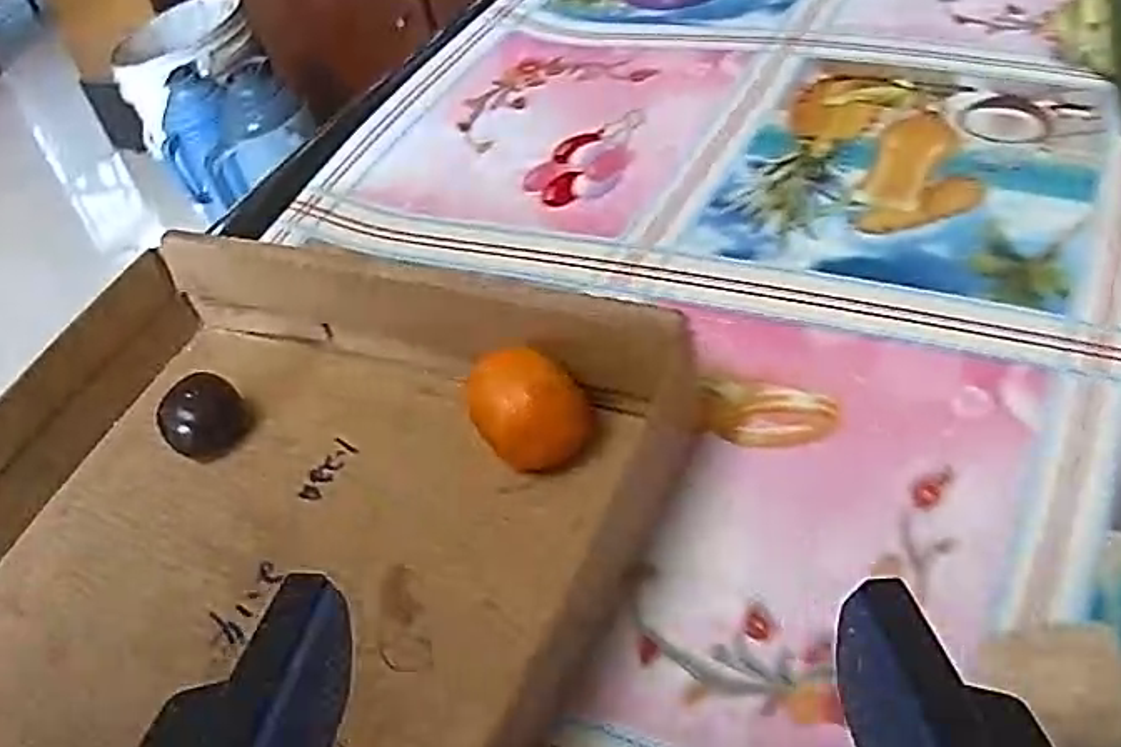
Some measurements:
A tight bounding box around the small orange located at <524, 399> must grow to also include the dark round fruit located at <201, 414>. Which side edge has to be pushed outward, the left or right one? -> left
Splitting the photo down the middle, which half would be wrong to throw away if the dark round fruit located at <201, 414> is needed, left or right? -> left
